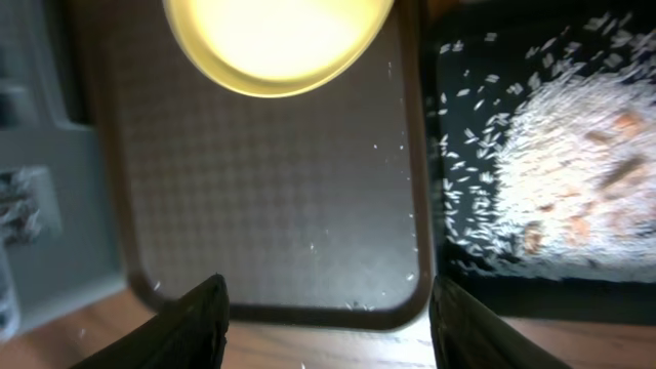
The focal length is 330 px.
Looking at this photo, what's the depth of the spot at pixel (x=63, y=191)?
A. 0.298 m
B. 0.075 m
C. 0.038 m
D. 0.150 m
A
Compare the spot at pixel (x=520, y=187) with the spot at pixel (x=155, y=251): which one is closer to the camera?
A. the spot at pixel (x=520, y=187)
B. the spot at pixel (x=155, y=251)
A
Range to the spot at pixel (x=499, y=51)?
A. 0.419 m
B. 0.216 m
B
